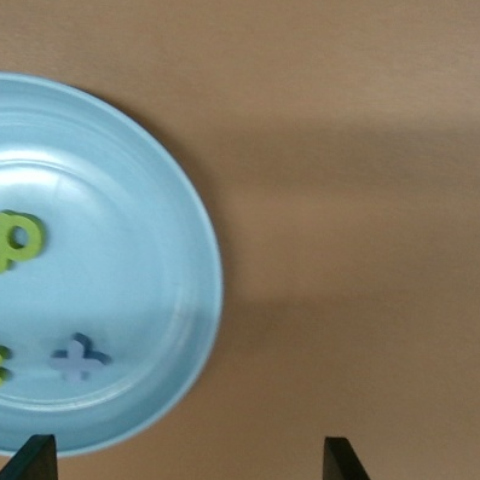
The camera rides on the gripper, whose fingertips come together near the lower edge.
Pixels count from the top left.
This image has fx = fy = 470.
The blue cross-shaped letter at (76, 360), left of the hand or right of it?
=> left
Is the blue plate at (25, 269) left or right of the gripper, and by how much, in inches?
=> left 4 in
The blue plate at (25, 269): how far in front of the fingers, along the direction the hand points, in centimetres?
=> 9 cm
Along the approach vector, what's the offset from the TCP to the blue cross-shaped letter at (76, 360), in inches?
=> 4 in
